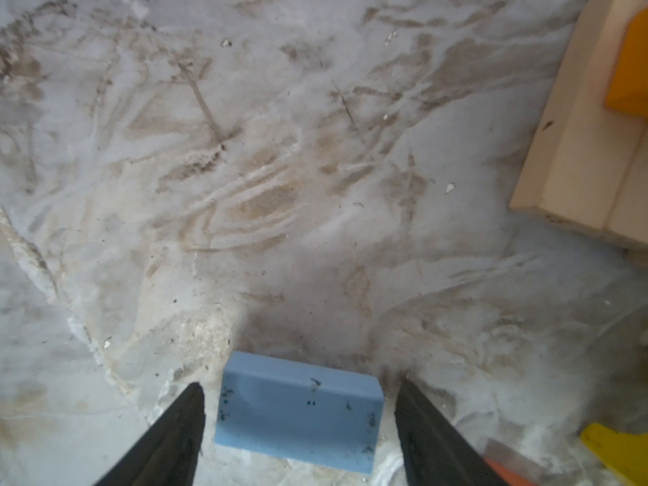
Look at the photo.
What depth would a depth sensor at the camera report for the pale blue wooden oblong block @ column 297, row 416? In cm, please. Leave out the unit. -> 10.0
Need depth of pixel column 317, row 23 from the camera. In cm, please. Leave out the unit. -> 10.7
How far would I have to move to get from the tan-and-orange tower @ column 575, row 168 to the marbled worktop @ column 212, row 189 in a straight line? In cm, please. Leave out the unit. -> 13.0
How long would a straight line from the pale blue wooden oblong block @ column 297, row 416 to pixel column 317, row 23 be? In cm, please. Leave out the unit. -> 14.0
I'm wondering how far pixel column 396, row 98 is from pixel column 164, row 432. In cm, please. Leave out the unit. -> 12.8
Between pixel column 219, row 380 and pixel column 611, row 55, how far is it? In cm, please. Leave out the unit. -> 18.0
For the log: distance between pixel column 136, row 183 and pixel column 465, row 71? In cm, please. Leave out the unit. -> 13.8
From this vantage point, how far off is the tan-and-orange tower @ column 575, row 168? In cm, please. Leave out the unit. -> 10.1
